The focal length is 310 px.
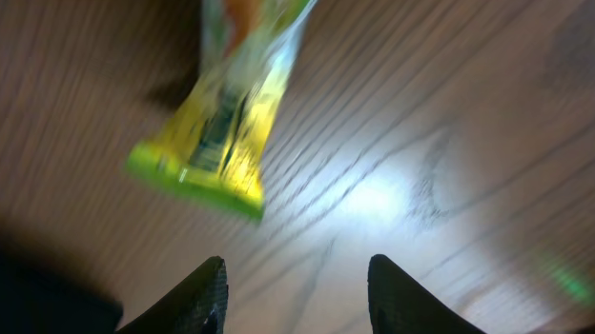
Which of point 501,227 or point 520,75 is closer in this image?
point 520,75

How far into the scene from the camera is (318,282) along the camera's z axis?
0.615 ft

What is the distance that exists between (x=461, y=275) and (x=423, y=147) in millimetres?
93

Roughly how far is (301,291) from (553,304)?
164mm

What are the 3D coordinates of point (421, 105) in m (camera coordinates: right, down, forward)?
(0.057, -0.028, 0.141)

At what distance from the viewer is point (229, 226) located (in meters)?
0.168

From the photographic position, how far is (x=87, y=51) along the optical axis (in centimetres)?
12.7

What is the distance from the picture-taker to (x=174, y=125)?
0.117 m

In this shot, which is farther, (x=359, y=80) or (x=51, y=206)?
(x=51, y=206)

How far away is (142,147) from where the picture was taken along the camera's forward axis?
0.121 metres

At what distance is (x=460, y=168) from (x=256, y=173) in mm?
104

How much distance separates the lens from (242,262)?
0.587 feet

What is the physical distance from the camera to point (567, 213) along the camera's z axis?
170 millimetres

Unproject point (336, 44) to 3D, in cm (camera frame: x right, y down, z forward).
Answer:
(1.6, -5.1, 12.8)

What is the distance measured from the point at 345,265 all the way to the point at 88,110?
15.5cm

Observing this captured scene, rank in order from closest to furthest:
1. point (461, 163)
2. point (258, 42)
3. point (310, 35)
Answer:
point (258, 42), point (310, 35), point (461, 163)

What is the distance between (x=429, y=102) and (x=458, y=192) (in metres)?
0.054

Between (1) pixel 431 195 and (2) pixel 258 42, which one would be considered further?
(1) pixel 431 195

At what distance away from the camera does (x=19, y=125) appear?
0.140m

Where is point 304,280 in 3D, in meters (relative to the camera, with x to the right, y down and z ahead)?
(0.004, 0.068, 0.186)

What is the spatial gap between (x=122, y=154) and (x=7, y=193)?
0.068m

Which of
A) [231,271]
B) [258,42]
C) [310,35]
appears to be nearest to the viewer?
[258,42]

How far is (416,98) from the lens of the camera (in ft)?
0.457
